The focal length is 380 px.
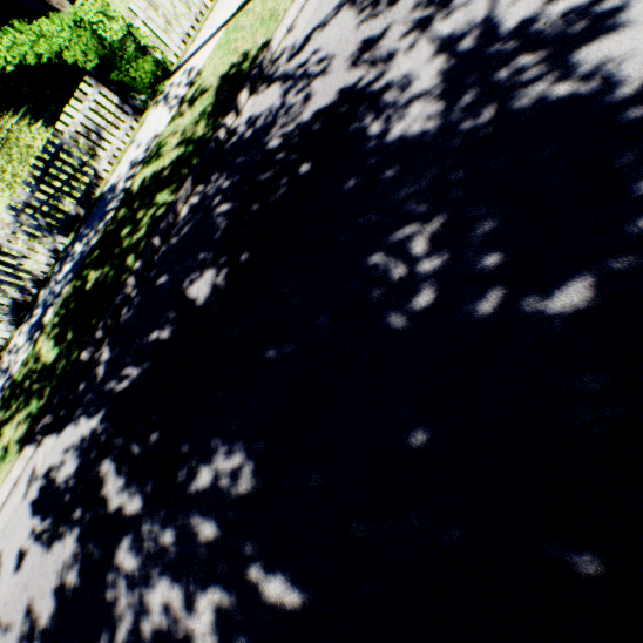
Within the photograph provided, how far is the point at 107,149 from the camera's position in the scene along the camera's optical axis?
9096 mm

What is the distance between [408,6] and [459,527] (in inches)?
236

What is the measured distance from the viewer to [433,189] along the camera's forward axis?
3717 mm

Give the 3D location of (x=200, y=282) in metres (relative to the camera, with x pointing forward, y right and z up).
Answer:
(5.42, -1.75, 0.59)

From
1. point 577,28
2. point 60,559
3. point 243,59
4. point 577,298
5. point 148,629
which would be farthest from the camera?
point 243,59

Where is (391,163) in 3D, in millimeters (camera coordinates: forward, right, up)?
(4113, 791, 1791)

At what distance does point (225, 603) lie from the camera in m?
3.68

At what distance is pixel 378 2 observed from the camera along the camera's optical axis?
16.7 ft

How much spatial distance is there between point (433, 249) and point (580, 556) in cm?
248

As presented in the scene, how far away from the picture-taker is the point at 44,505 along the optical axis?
5.89 metres

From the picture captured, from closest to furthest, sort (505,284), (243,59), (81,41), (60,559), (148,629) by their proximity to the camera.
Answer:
(505,284)
(148,629)
(60,559)
(243,59)
(81,41)

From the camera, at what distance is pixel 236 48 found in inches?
269

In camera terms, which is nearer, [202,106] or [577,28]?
[577,28]

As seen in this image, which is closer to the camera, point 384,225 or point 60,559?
point 384,225

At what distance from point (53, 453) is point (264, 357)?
4.45 meters

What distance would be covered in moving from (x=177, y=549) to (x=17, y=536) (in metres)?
3.75

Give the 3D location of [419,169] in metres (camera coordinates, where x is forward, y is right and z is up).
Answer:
(3.88, 1.05, 1.63)

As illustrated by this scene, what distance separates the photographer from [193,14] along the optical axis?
321 inches

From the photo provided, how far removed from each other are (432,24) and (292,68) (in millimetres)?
2338

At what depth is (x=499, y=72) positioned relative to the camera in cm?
368

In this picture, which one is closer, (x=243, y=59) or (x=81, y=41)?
(x=243, y=59)

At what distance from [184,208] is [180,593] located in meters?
5.31

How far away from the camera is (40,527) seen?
5757mm
